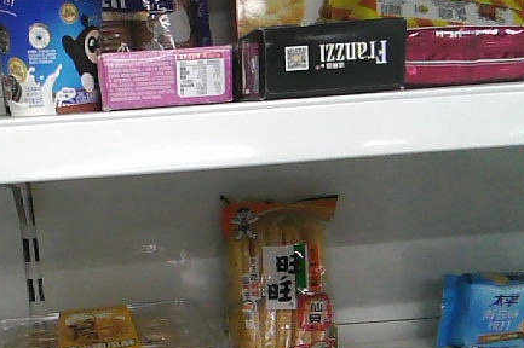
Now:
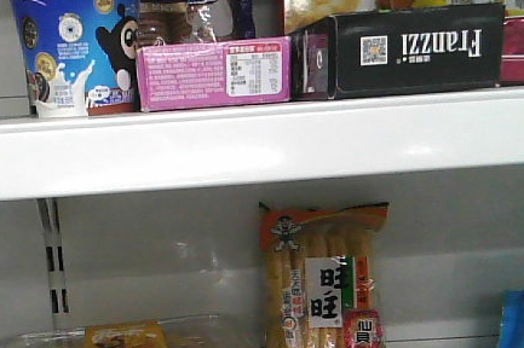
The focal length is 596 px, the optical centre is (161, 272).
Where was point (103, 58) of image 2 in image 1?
[69, 63]
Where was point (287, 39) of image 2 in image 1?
[228, 47]
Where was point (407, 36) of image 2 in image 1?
[324, 46]
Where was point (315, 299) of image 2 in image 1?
[271, 283]
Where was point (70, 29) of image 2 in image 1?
[39, 37]
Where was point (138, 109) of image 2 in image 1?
[100, 108]
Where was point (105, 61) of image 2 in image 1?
[71, 65]
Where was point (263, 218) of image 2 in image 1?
[223, 210]
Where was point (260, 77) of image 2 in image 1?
[206, 81]
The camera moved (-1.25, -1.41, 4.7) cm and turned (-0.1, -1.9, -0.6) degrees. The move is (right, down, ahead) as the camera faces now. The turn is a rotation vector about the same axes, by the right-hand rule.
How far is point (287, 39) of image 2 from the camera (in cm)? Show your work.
Same point in image 1: (228, 47)
Lens distortion: small
With the camera's turn undone = (228, 47) rotated by (0.1, 1.9, 0.6) degrees = (251, 46)
Parallax in x = 251 - 287 = -36 px
Pixels from centre = 251 - 161 = 90 px
Depth = (focal length * move right - pixels from centre * move ahead) / parallax = (596 * (-1.25) - 90 * 4.7) / (-36) = (-745 - 423) / (-36) = -1168 / (-36) = 32.4 cm
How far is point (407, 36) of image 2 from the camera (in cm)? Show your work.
Same point in image 1: (324, 46)
Lens distortion: small
With the camera's turn undone = (324, 46) rotated by (0.1, 1.9, 0.6) degrees = (348, 44)
Parallax in x = 348 - 407 = -59 px
Pixels from centre = 348 - 161 = 187 px
Depth = (focal length * move right - pixels from centre * move ahead) / parallax = (596 * (-1.25) - 187 * 4.7) / (-59) = (-745 - 878.9) / (-59) = -1623.9 / (-59) = 27.5 cm
